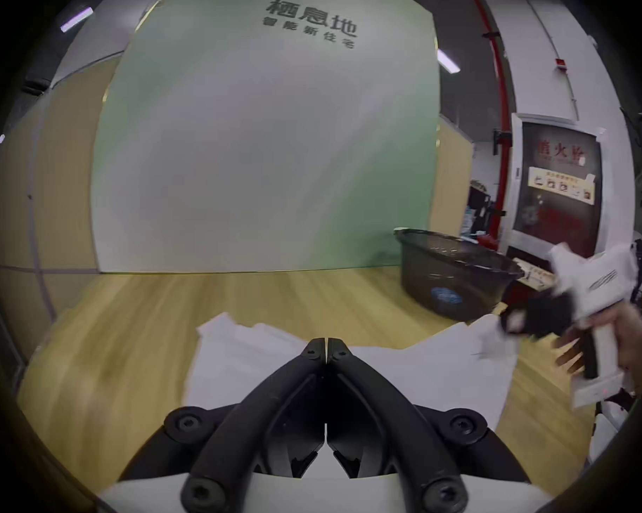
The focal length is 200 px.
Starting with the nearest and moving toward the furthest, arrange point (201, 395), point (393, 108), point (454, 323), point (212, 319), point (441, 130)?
point (201, 395), point (212, 319), point (454, 323), point (393, 108), point (441, 130)

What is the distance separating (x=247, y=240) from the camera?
1.620ft

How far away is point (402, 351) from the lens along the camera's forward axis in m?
0.29

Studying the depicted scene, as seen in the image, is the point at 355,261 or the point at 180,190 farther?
the point at 355,261

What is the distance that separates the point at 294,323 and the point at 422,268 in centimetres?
29.8

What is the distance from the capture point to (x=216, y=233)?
45.8cm

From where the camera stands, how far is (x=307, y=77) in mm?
401

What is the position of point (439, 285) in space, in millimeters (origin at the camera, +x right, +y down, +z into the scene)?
(256, 64, 385)

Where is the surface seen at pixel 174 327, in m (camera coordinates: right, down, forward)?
(-0.254, 0.124, 0.275)

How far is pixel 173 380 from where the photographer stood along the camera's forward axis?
183 millimetres

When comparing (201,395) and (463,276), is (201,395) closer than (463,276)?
Yes

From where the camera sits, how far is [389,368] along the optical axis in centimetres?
24.6

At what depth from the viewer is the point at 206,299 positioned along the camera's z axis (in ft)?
1.22

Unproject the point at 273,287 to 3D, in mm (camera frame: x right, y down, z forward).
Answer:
(-112, 75, 463)

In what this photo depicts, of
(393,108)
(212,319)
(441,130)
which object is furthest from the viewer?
(441,130)

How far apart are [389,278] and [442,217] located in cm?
45.4

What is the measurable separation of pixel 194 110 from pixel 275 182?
0.943ft

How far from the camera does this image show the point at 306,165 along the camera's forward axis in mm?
489

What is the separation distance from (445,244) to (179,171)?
2.656 ft

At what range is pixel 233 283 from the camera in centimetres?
45.8

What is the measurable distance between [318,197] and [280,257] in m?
0.19

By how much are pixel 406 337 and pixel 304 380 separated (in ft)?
1.06

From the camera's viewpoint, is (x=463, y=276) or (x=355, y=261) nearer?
(x=463, y=276)
